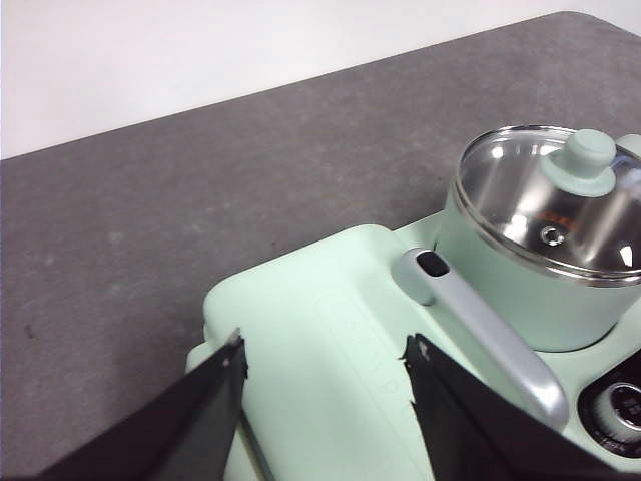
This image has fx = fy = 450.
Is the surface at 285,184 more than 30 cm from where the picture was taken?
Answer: yes
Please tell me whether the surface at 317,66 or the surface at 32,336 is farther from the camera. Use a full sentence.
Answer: Between the surface at 317,66 and the surface at 32,336, the object deeper in the scene is the surface at 317,66.
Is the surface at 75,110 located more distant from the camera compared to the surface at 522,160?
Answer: yes
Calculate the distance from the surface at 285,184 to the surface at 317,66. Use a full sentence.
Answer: The straight-line distance between the surface at 285,184 and the surface at 317,66 is 26.8 cm.
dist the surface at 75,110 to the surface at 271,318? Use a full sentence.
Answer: The straight-line distance between the surface at 75,110 and the surface at 271,318 is 43.3 cm.
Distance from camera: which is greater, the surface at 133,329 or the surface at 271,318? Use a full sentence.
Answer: Of the surface at 133,329 and the surface at 271,318, the more remote from the camera is the surface at 133,329.
